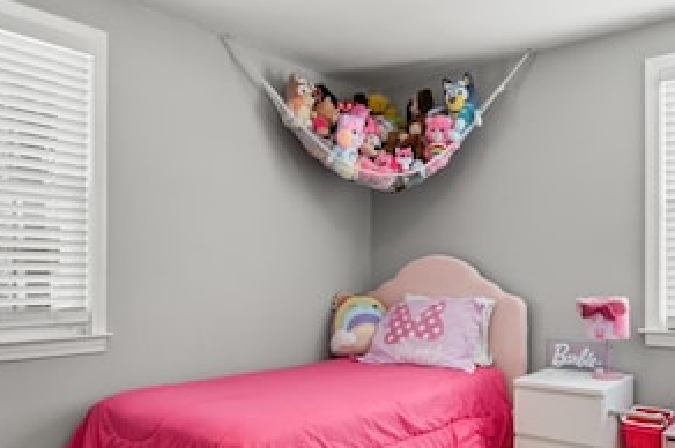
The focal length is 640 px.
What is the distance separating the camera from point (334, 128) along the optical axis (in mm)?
3724

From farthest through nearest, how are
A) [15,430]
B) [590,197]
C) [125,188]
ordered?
[590,197]
[125,188]
[15,430]

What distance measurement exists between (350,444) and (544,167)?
2.06 m

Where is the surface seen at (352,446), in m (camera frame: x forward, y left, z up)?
(2.36, -0.05, -0.85)

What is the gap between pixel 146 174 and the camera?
3.05 meters

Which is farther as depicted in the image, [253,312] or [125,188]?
[253,312]

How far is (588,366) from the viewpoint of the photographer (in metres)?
3.32

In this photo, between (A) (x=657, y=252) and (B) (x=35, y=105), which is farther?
(A) (x=657, y=252)

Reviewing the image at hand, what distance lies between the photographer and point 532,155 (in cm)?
371

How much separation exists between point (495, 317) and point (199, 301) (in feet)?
5.43

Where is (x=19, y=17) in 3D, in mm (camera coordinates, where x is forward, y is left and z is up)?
(2631, 1293, 829)

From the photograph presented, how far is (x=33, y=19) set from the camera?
105 inches

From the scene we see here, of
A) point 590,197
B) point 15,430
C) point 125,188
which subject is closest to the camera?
point 15,430

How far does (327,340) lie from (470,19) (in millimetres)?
2029

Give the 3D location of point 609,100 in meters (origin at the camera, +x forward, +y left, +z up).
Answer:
(3.45, -1.41, 0.63)

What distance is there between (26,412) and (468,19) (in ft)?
9.03

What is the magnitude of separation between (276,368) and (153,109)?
5.13 ft

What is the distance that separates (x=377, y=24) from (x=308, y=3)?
43 centimetres

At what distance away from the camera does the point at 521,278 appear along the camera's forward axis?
368cm

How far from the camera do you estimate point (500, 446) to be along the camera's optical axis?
3237mm

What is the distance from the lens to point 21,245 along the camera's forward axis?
2.57m

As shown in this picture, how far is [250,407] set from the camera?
7.89 ft
